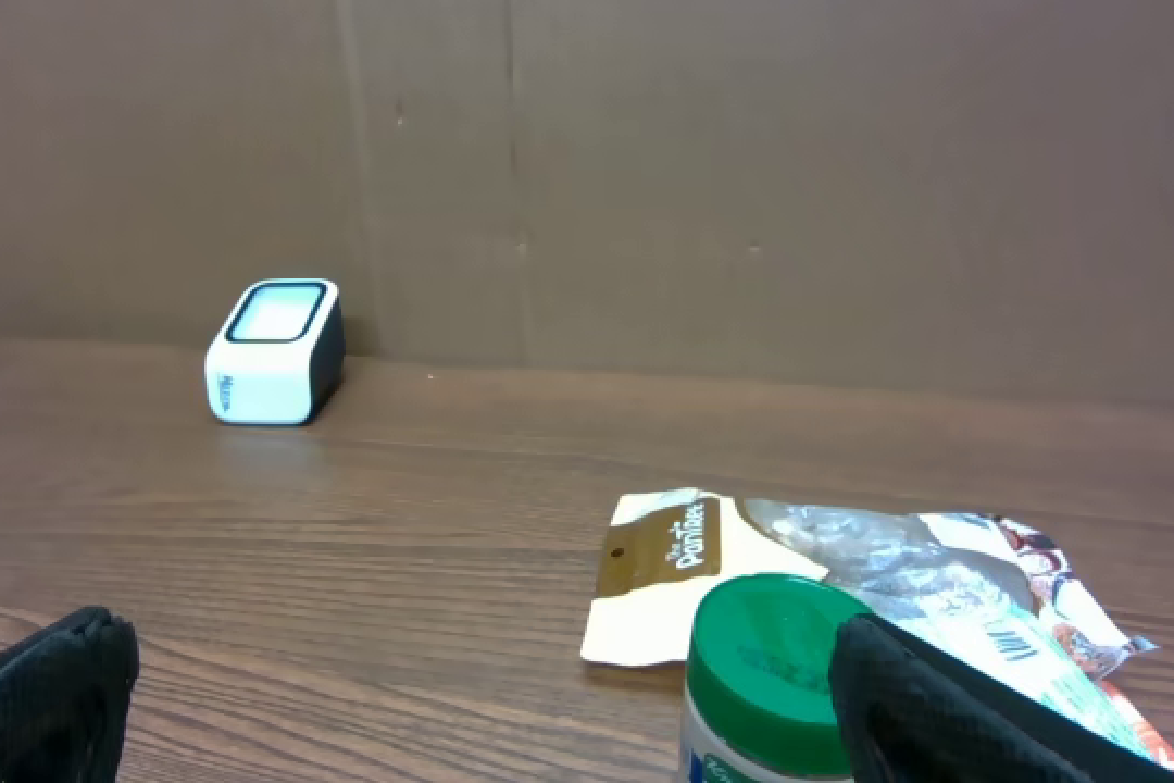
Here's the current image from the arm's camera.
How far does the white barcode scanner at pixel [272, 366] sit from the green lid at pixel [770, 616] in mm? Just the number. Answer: 423
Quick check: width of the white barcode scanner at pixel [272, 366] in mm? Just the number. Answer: 113
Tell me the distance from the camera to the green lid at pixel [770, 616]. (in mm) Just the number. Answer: 236
